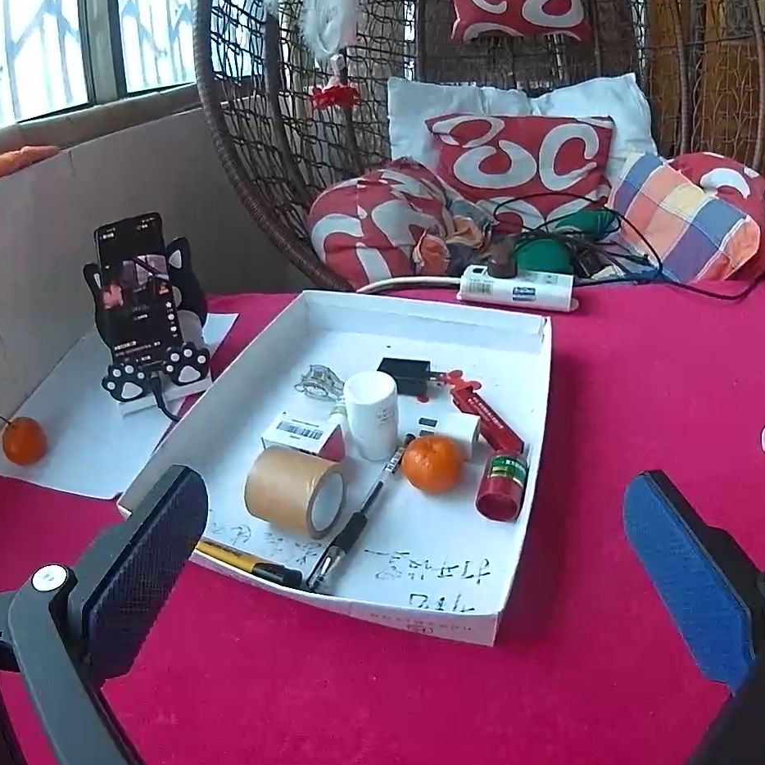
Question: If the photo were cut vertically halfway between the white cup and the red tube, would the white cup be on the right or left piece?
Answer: left

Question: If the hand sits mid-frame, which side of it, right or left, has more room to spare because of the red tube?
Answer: left

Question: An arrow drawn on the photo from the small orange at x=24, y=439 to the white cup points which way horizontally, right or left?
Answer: right

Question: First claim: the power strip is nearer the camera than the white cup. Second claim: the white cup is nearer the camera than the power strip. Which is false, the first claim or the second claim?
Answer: the first claim

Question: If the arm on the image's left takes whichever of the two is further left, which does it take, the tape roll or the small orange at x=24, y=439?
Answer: the small orange

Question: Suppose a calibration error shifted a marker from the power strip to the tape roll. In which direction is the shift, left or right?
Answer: left

